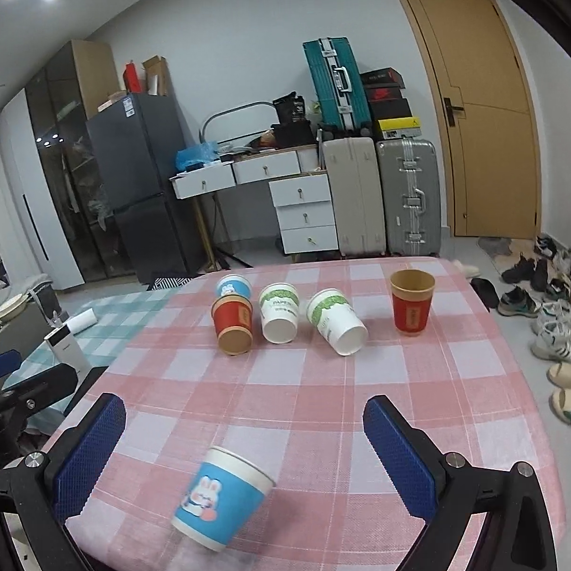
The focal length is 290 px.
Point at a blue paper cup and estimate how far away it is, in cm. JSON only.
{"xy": [226, 489], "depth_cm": 19.3}
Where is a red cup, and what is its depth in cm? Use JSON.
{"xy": [232, 310], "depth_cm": 46.7}
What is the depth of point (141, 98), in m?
1.473
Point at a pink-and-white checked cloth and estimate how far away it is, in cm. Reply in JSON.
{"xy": [331, 532], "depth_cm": 19.9}
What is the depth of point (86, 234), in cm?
232.0
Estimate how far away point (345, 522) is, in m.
0.204
